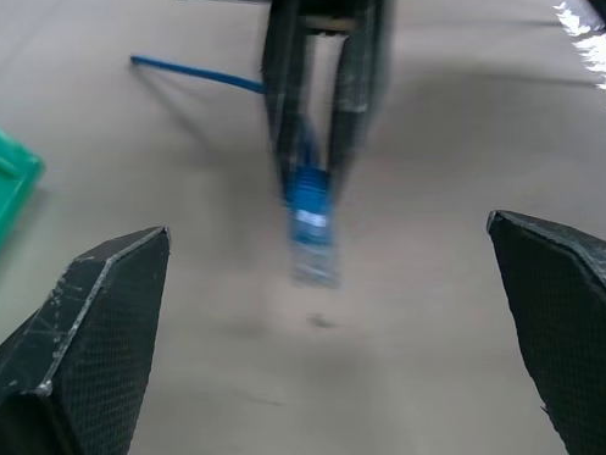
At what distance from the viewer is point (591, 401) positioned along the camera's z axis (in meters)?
0.071

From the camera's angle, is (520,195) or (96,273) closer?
(96,273)

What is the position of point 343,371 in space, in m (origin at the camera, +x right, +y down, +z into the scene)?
(0.013, 0.047, 0.158)

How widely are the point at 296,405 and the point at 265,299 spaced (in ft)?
0.129

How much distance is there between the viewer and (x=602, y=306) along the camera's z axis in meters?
0.068

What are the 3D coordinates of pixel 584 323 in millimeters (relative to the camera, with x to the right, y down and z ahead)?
(41, 14, 72)

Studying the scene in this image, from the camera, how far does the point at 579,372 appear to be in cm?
7.3

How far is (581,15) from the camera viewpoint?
31.6 centimetres

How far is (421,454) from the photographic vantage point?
5.17 inches

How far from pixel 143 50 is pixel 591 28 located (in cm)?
28.4

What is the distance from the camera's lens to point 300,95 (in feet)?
0.455

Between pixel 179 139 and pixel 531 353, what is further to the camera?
pixel 179 139

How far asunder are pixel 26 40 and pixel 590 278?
34.7cm

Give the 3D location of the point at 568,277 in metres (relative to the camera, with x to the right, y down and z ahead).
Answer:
(0.041, 0.008, 0.075)

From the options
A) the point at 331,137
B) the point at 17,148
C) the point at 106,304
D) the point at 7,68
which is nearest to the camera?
the point at 106,304

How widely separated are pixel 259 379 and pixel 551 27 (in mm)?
292

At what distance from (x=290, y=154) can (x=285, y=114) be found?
1.2 cm

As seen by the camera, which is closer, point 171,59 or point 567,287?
point 567,287

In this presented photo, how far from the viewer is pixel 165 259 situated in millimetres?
96

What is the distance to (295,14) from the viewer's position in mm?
145

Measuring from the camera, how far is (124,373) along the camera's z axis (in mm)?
74

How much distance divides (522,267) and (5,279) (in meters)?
0.185

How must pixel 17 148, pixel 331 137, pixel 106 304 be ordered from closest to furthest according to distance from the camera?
pixel 106 304
pixel 331 137
pixel 17 148
